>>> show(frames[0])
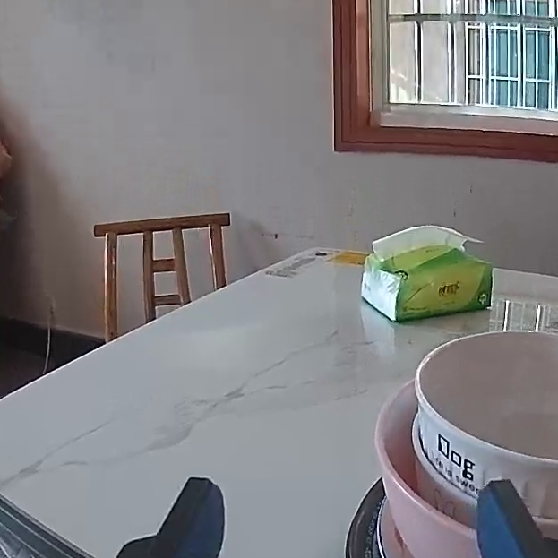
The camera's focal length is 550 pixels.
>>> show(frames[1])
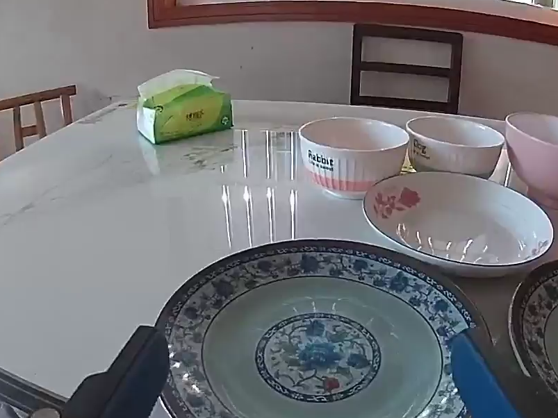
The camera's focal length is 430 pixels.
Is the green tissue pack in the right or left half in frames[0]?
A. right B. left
A

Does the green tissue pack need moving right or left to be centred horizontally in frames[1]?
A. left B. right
B

